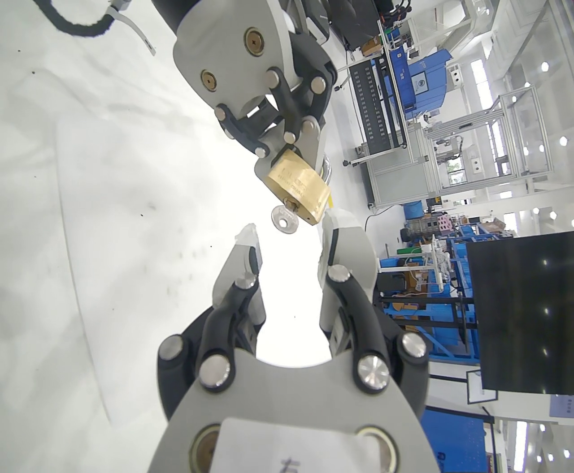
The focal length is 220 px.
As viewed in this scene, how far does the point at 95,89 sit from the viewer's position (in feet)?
0.64

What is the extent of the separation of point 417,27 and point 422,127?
4141 millimetres

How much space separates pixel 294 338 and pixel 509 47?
24.977ft

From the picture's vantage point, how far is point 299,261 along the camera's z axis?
41.5 centimetres

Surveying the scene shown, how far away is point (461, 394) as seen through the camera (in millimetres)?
2384

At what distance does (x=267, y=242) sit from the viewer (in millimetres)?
351

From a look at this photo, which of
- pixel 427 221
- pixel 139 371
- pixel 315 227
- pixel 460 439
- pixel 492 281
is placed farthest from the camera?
pixel 427 221

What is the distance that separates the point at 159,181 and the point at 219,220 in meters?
0.09

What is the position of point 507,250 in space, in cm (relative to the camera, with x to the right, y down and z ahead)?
(166.3, 21.1, 154.4)

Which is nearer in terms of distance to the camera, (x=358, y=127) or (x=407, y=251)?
(x=358, y=127)

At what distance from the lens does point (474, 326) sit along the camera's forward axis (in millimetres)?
1839

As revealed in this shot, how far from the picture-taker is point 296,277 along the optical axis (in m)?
0.40

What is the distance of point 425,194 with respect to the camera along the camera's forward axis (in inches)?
112.37

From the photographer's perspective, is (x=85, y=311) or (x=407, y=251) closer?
(x=85, y=311)

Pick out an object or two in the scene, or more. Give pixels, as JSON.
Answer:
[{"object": "brass padlock", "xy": [299, 185]}, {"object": "small silver key", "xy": [284, 219]}]

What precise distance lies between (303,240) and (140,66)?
1.187 ft

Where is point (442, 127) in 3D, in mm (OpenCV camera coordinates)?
(1978, -1254, 2704)

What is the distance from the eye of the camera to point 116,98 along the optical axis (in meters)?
0.21
